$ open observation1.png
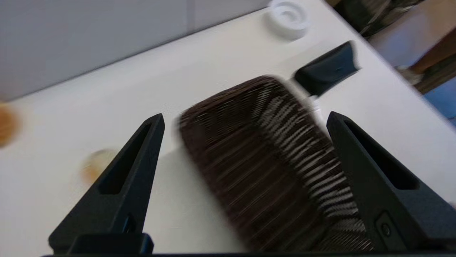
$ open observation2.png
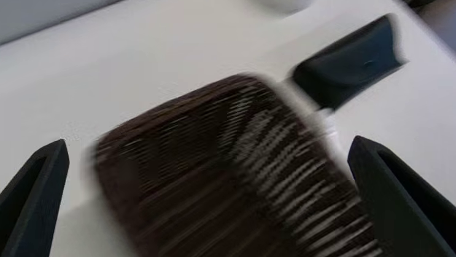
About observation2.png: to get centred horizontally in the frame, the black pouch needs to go left.
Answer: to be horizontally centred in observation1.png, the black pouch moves left.
